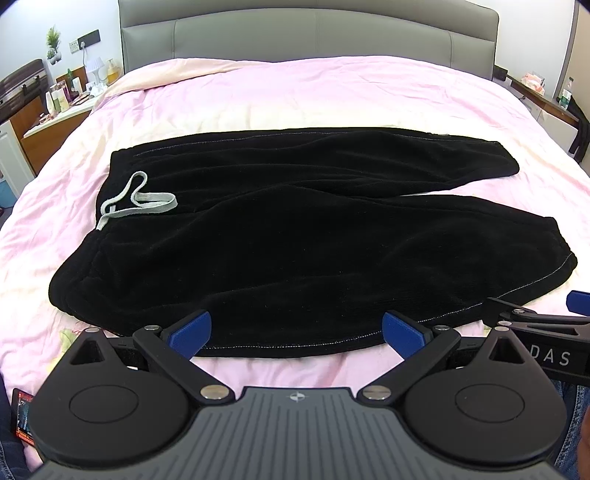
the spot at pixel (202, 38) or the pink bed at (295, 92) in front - the pink bed at (295, 92)
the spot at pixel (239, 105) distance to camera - 63.3 centimetres
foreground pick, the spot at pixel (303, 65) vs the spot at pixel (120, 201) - the spot at pixel (120, 201)
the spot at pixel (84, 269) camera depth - 30.2 centimetres
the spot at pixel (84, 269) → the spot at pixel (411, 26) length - 143.3 centimetres
